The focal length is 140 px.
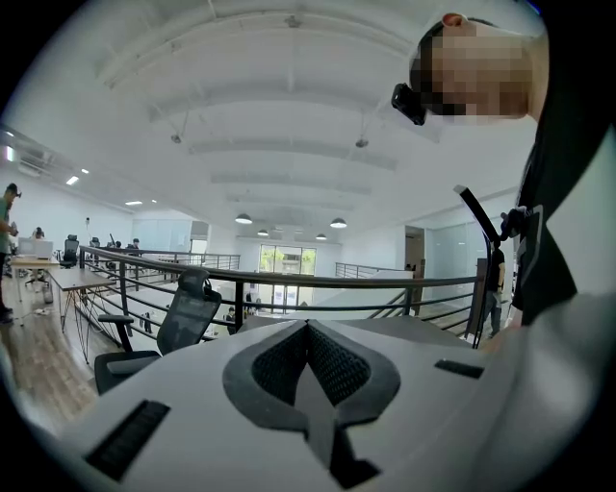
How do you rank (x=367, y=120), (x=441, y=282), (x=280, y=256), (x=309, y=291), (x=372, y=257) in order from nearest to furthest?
(x=441, y=282)
(x=367, y=120)
(x=372, y=257)
(x=280, y=256)
(x=309, y=291)

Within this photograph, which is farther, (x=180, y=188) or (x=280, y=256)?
(x=280, y=256)

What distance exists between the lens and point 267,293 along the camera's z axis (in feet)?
28.13

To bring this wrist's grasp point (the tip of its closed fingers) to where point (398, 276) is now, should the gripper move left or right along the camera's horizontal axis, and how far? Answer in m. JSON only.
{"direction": "right", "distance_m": 2.055}

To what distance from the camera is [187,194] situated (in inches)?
139.47

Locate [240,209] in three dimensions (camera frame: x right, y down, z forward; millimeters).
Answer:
(-3313, -1863, 6561)

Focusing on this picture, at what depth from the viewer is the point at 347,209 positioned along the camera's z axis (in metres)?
6.21

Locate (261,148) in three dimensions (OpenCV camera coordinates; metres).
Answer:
(-1.165, -2.482, 3.097)

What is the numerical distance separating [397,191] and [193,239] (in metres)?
7.60

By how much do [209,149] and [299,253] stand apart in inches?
233.96

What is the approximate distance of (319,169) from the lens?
4.08 metres

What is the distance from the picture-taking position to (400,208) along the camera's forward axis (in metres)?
3.41

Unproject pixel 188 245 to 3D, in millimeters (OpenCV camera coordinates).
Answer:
(-4924, -109, 4967)

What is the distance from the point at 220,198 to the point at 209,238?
1715mm

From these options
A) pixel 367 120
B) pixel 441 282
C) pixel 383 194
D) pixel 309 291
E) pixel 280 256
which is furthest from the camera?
pixel 309 291

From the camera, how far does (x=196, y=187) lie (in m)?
3.84

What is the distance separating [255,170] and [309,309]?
470.0 centimetres

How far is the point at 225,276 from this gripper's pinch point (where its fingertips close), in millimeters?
1047

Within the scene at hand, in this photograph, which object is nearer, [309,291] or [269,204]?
[269,204]

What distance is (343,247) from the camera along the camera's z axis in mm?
8014

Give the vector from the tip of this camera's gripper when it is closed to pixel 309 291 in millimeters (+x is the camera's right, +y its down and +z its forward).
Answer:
(63, 2821, 9211)

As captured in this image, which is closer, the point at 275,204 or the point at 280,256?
the point at 275,204

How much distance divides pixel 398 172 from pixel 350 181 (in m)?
1.57

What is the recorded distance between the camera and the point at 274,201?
5906 millimetres

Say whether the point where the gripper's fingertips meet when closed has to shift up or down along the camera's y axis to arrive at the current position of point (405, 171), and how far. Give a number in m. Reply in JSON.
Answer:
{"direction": "up", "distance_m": 2.067}

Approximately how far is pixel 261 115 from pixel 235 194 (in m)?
3.88

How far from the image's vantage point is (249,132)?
2.68m
